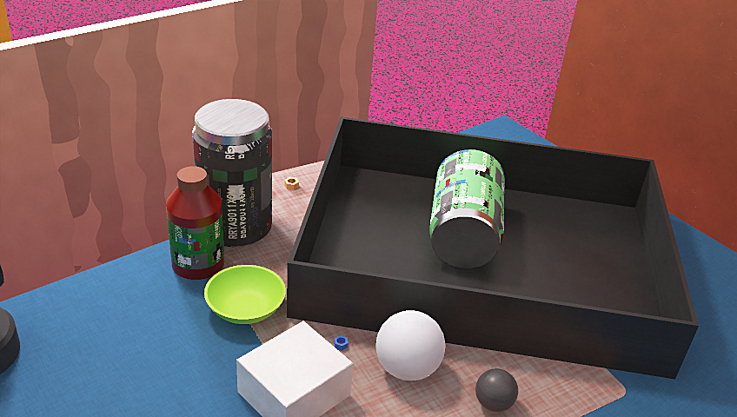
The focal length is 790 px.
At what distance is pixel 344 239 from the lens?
937 mm

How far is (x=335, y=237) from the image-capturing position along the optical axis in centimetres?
93.8

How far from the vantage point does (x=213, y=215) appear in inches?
32.61

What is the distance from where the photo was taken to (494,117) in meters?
2.559

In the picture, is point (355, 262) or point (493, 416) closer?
point (493, 416)

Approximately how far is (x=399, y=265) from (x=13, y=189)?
0.599 meters

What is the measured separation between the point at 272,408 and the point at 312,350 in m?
0.065

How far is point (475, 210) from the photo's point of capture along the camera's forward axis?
86.7 cm

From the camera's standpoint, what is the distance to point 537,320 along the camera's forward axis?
0.780 meters

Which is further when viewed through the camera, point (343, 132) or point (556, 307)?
point (343, 132)

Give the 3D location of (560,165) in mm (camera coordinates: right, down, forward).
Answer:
(245, -55, 1014)

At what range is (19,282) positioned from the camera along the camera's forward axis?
1.224m

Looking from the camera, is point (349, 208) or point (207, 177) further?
point (349, 208)

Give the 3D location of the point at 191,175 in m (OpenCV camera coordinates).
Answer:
(-0.182, -0.034, 0.816)

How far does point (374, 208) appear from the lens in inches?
39.05

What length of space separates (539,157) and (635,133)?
0.883 ft

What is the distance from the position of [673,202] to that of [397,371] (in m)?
0.640
